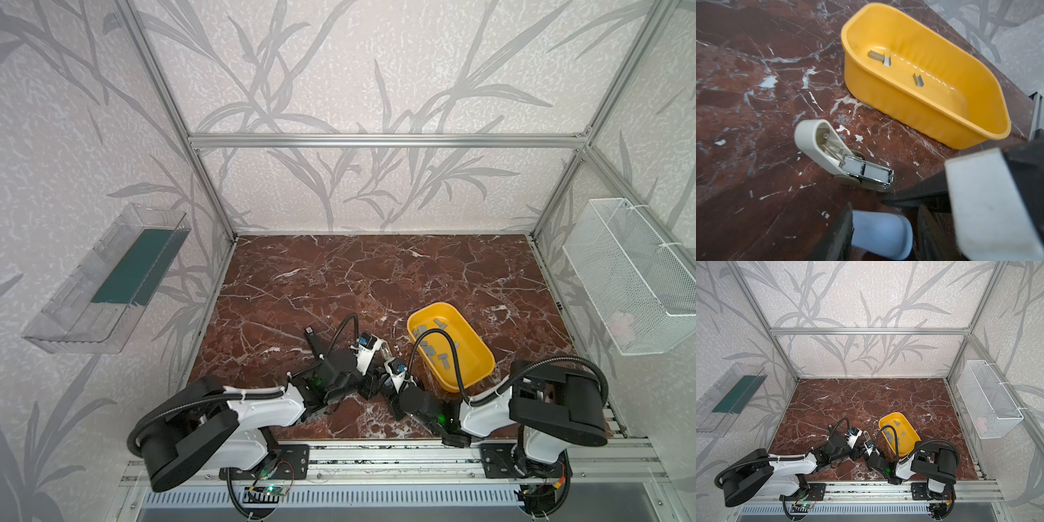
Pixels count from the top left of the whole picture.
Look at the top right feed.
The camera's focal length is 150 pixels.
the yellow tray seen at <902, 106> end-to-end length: 23.4 cm
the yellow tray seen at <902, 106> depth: 18.0 cm
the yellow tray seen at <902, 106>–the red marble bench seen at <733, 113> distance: 17.8 cm
